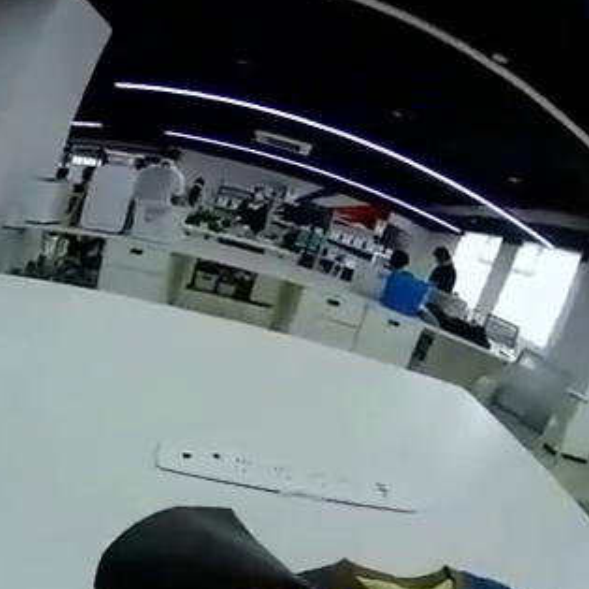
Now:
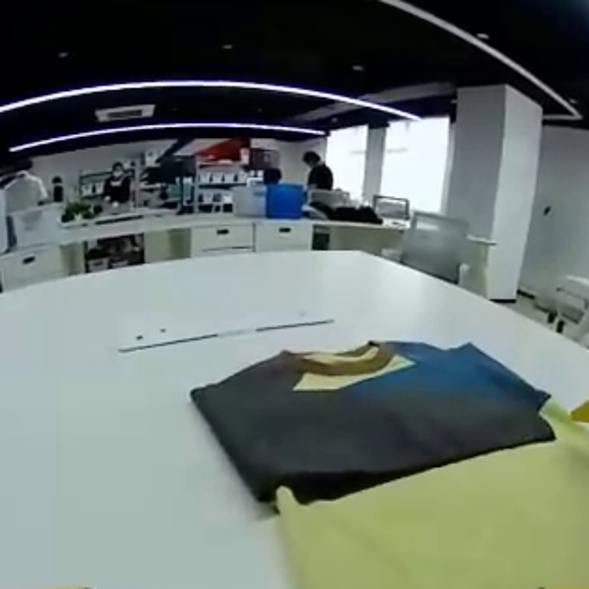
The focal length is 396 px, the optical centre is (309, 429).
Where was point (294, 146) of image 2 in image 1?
[428, 235]
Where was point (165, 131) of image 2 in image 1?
[314, 175]
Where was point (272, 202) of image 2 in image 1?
[391, 288]
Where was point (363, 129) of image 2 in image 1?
[497, 241]
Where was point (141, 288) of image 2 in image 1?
[226, 362]
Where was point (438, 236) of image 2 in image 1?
[538, 379]
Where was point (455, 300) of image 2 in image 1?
[546, 502]
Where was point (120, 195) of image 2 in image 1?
[253, 220]
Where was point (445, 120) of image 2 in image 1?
[577, 257]
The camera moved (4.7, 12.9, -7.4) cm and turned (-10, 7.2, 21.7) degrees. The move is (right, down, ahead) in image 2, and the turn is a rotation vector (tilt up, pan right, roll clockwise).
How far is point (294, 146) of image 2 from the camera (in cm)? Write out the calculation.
Match in image 1: (428, 235)
Lens distortion: too large to triangulate
Depth: about 532.9 cm
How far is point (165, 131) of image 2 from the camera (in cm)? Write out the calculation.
Match in image 1: (314, 175)
Lens distortion: too large to triangulate
Depth: about 452.5 cm
